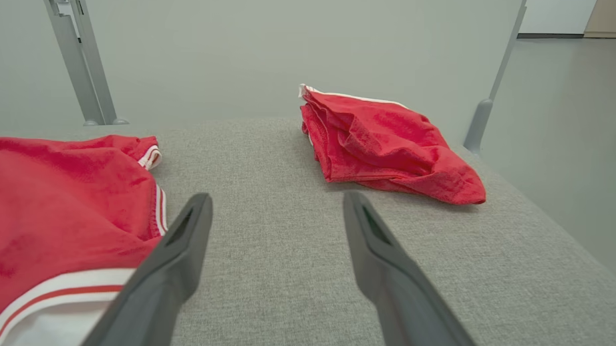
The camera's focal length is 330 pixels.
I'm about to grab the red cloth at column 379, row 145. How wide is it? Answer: 14.7 cm
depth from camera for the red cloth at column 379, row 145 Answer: 29.5 cm
